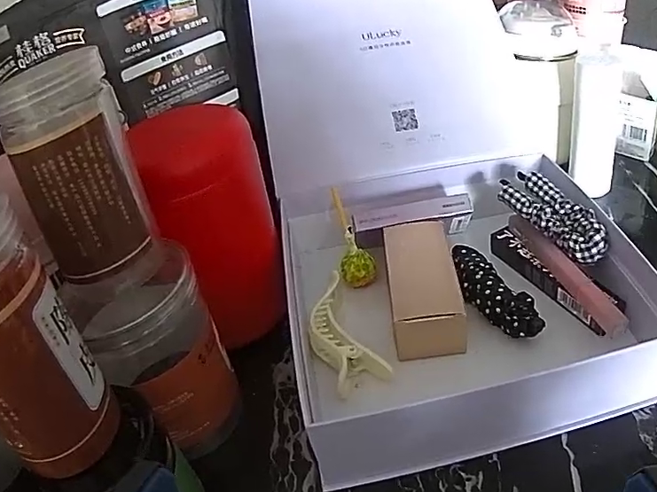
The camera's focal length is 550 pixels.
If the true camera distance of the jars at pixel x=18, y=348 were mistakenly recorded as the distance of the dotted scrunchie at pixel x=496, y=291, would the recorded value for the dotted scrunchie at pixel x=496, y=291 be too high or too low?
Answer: too low
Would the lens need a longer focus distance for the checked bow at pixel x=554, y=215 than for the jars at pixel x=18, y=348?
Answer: yes
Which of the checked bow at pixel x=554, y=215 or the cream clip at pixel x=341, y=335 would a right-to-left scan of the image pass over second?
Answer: the cream clip
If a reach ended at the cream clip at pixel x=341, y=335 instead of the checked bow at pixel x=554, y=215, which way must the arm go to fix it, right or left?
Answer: right
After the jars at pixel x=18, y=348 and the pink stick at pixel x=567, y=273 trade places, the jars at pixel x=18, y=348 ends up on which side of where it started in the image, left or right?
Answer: right
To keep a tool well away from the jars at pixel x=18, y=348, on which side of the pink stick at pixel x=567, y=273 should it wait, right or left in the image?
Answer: right
